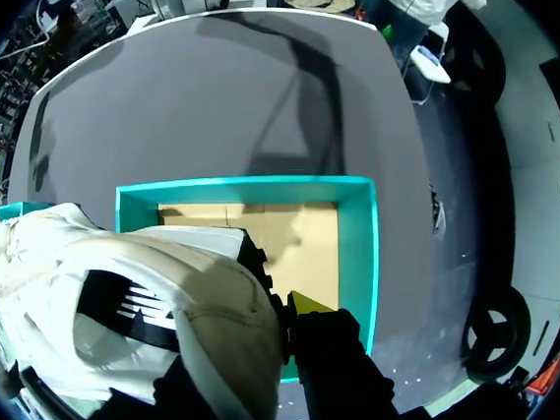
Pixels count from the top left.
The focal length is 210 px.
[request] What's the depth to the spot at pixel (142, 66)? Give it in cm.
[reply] 38.9 centimeters.
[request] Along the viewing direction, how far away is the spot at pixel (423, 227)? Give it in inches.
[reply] 16.9 inches.
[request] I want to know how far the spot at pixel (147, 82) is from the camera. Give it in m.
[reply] 0.387 meters.
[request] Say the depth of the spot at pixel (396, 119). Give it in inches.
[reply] 17.6 inches.
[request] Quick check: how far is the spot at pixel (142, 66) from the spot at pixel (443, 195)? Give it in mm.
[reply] 2047 millimeters.
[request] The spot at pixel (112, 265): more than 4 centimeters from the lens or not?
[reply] Yes.
